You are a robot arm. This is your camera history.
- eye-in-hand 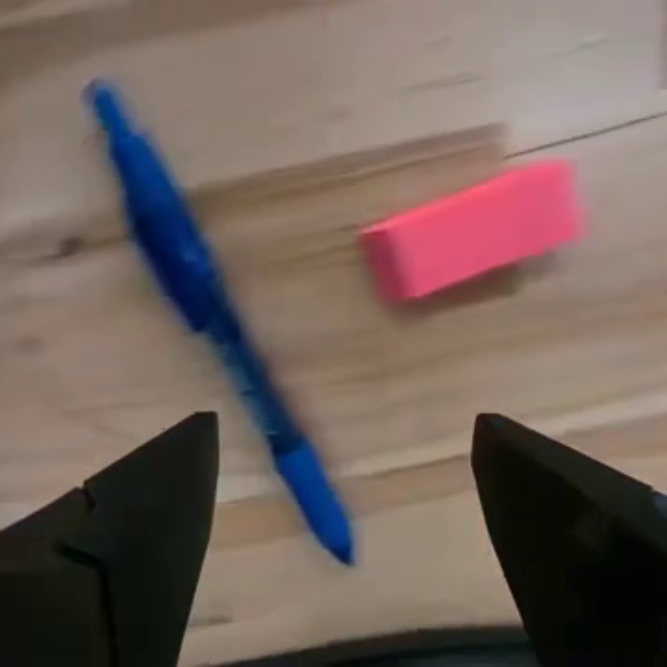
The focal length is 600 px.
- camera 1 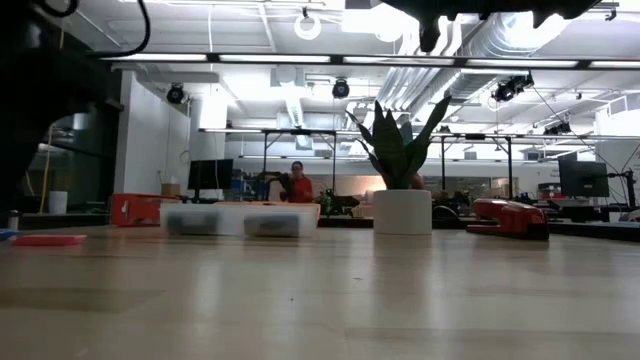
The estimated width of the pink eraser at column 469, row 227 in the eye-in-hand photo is 22 mm.
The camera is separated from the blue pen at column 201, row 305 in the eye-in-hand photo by 161 mm.
